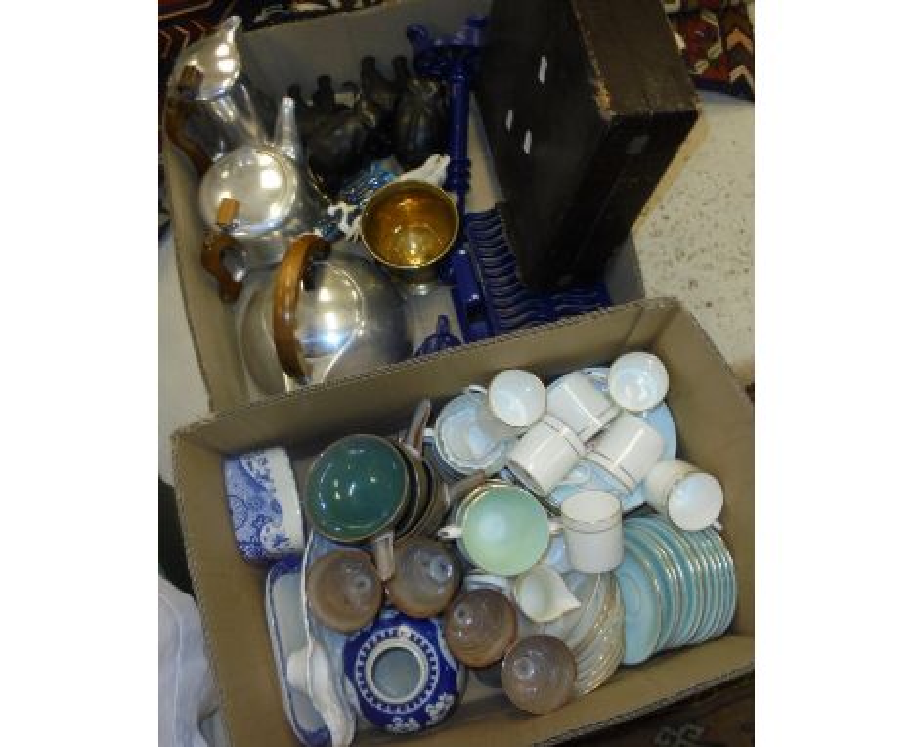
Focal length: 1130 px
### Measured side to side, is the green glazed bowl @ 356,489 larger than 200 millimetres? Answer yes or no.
No.

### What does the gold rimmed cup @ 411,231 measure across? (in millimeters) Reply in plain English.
Just about 114 millimetres.

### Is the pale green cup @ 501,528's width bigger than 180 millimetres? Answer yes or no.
No.

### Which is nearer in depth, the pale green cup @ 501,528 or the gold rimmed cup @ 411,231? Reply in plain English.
Closer: the pale green cup

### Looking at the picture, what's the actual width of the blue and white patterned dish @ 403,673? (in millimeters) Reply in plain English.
Close to 118 millimetres.

